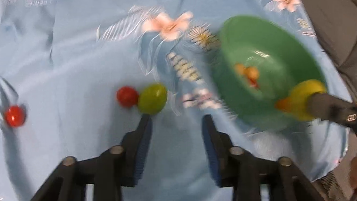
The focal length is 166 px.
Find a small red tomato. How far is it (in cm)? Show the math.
Position in the image: (127, 96)
Endpoints: (125, 108), (129, 86)
Span in pixels = sqrt((129 - 125)**2 + (108 - 86)**2) = 22 px
Physical span ~ 2.8 cm
Depth = focal length * physical span / span in pixels = 166 * 2.8 / 22 = 21.1 cm
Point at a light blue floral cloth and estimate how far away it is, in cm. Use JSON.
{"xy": [76, 52], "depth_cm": 22.4}
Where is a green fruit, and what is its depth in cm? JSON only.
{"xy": [152, 99], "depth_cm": 18.7}
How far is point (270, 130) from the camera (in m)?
0.202
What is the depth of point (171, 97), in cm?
22.6
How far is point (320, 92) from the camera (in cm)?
8.5
